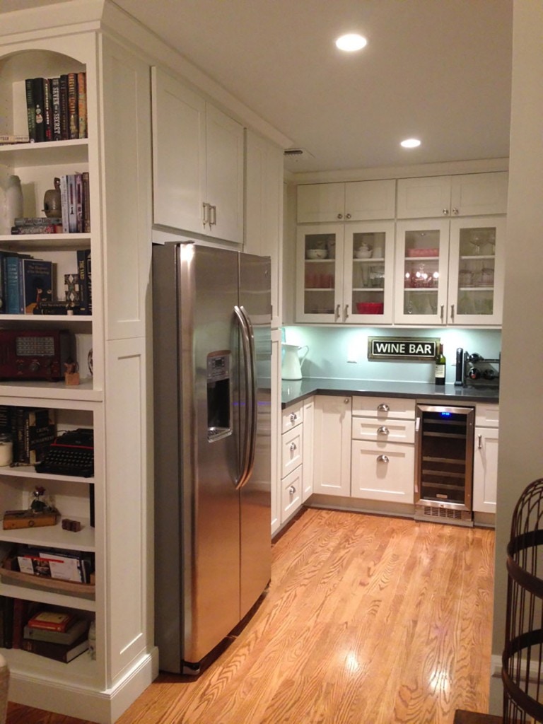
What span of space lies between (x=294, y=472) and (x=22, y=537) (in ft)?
6.98

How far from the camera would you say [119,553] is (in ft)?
7.51

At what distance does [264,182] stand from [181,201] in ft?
3.46

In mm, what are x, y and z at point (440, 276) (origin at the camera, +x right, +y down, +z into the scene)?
(1242, -633, 4500)

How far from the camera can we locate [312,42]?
2367mm

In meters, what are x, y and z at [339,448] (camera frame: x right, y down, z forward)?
(0.51, 0.64, 4.54)

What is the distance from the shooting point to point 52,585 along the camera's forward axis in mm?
2357

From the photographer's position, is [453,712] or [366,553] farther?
[366,553]

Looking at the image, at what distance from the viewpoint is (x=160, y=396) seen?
2.50 m

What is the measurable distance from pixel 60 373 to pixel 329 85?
177 cm

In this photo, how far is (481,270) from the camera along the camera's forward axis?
4453 millimetres

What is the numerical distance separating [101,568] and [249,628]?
1041 millimetres

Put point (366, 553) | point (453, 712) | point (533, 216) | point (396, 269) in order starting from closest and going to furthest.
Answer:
point (533, 216)
point (453, 712)
point (366, 553)
point (396, 269)

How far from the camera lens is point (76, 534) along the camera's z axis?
240 centimetres

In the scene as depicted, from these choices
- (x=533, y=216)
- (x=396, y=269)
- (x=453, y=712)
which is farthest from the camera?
(x=396, y=269)

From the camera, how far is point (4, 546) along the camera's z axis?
8.25 ft

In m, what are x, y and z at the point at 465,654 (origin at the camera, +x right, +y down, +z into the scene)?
(0.87, 1.30, 2.72)

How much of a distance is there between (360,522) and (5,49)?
3.56 m

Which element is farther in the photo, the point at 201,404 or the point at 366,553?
the point at 366,553

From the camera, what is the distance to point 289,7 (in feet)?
6.89

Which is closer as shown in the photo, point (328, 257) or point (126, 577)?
point (126, 577)

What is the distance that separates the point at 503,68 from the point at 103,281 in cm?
193

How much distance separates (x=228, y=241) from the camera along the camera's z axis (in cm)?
313
